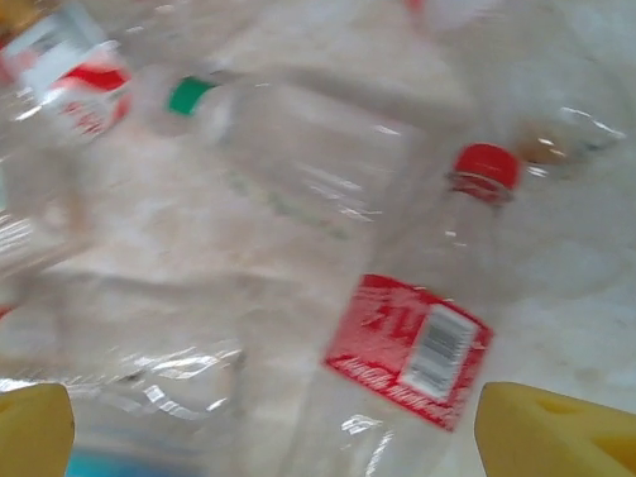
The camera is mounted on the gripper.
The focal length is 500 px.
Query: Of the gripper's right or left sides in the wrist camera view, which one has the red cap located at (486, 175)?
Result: right
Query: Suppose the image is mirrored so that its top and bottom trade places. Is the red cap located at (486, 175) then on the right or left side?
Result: right
